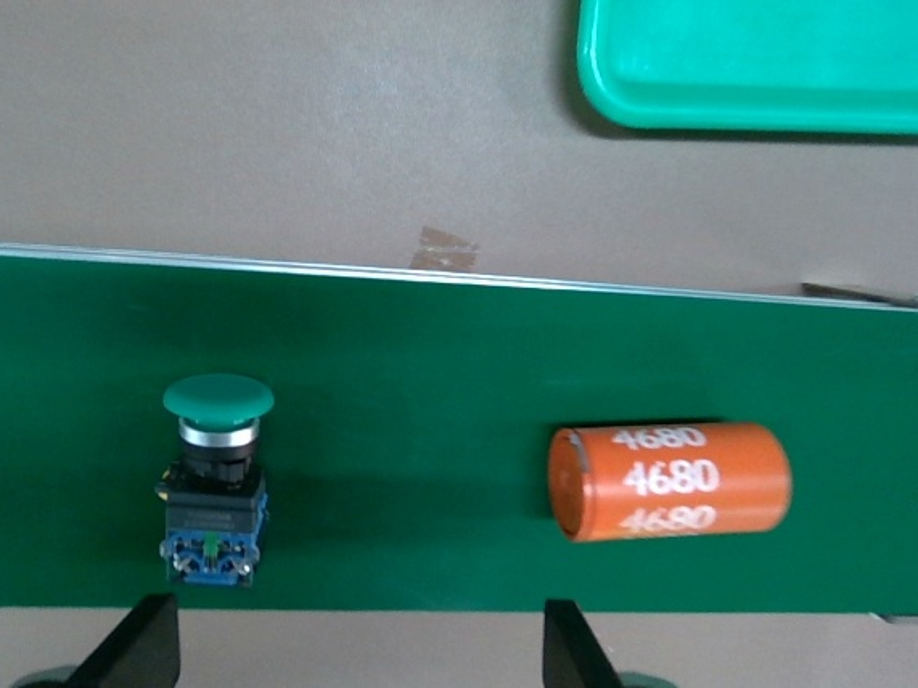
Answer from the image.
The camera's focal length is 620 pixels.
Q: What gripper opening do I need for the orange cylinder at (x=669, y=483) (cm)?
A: 4.3 cm
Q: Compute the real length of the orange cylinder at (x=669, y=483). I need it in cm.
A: 9.5 cm
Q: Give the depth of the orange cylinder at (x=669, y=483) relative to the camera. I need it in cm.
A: 23.5 cm
